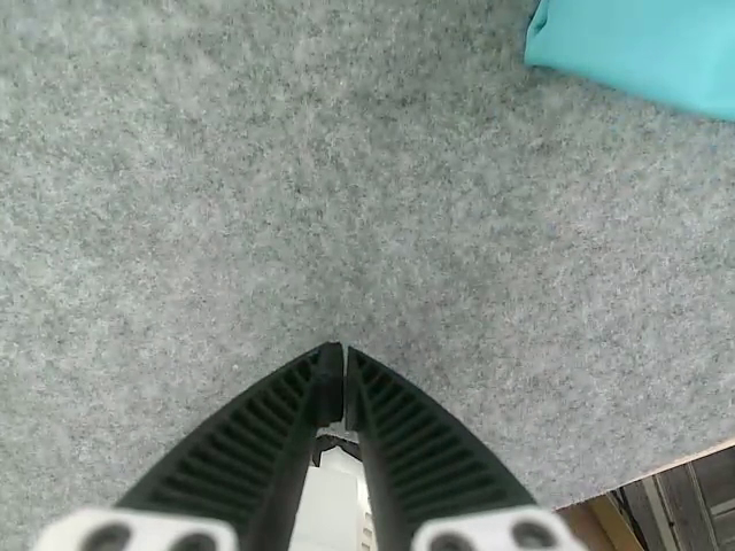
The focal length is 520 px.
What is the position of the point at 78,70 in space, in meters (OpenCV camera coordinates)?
(-0.119, -0.082, 0.206)

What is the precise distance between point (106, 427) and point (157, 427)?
0.025 meters

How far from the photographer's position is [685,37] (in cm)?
18.9

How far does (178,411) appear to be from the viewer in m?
0.249

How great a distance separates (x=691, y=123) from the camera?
0.703ft

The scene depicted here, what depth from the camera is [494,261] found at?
230 millimetres

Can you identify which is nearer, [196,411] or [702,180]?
[702,180]

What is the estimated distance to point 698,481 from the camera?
3.664ft

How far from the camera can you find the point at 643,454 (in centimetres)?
26.0

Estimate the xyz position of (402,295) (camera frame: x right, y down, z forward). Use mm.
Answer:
(11, 9, 234)

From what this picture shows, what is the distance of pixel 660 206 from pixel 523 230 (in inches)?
2.34

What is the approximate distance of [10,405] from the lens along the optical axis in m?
0.247

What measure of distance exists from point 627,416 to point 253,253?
195mm

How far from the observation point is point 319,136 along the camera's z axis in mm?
213

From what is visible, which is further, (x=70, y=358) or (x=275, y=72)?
(x=70, y=358)

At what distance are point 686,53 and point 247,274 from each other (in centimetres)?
19.4

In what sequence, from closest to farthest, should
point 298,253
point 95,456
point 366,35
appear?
point 366,35
point 298,253
point 95,456
